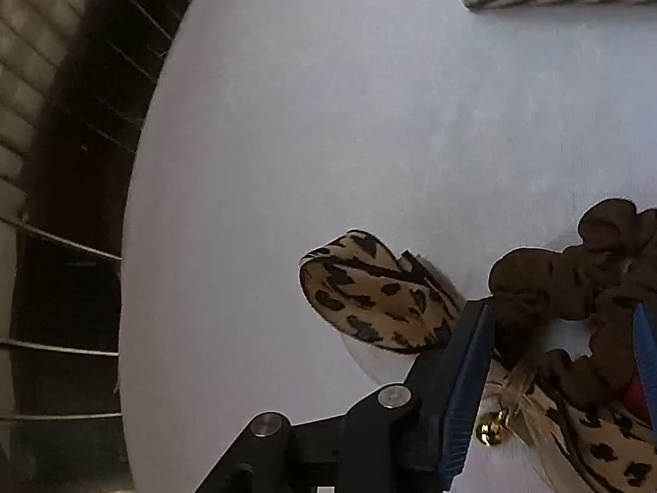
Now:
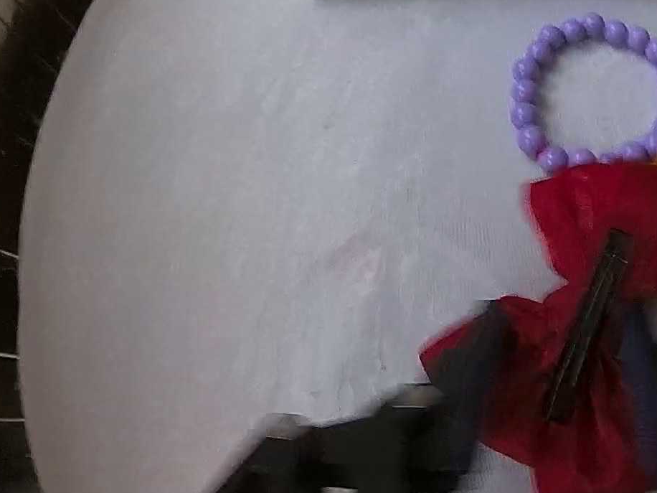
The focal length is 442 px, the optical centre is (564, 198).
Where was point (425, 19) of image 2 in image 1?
[590, 44]
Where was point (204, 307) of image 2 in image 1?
hidden
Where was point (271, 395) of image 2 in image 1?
hidden
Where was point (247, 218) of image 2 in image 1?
[433, 223]
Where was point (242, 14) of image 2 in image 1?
[395, 24]
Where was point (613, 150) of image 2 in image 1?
out of view
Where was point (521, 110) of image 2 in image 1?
out of view
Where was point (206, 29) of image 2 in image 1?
[353, 36]
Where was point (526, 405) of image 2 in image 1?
out of view
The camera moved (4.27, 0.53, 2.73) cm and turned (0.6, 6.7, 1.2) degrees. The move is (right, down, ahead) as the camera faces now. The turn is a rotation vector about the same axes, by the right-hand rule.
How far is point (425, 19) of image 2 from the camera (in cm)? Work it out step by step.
Match in image 1: (590, 44)
Lens distortion: too large to triangulate
Estimated depth ≈ 15.6 cm
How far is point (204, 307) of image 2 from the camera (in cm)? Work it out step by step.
Match in image 1: hidden, so can't triangulate
Estimated depth ≈ 11.1 cm
